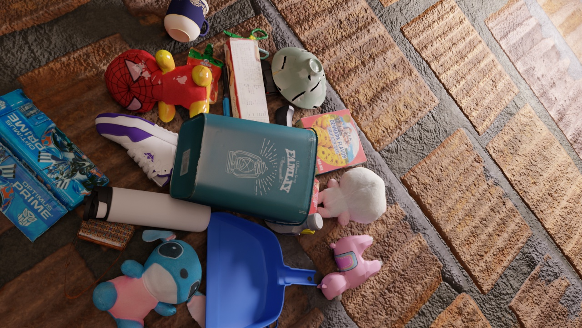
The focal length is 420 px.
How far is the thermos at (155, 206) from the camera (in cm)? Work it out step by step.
Edges: (86, 200), (211, 215)
Physical size parallel to the image plane ≈ 23.8 cm
Size in pixels = √((211 − 86)² + (215 − 200)²) = 126 px
Depth = focal length × physical size ÷ size in pixels = 420 × 23.8 ÷ 126 = 79.3 cm
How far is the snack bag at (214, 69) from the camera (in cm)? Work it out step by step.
Edges: (189, 50), (217, 99)
Physical size parallel to the image plane ≈ 12.8 cm
Size in pixels = √((217 − 189)² + (99 − 50)²) = 56 px
Depth = focal length × physical size ÷ size in pixels = 420 × 12.8 ÷ 56 = 96.0 cm
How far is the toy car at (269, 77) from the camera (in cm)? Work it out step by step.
Edges: (266, 60), (272, 93)
Physical size parallel to the image plane ≈ 8.2 cm
Size in pixels = √((272 − 266)² + (93 − 60)²) = 34 px
Depth = focal length × physical size ÷ size in pixels = 420 × 8.2 ÷ 34 = 101.3 cm
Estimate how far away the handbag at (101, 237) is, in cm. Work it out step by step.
Edges: (109, 222), (73, 299)
Physical size parallel to the image plane ≈ 14.9 cm
Size in pixels = √((109 − 73)² + (299 − 222)²) = 85 px
Depth = focal length × physical size ÷ size in pixels = 420 × 14.9 ÷ 85 = 73.6 cm
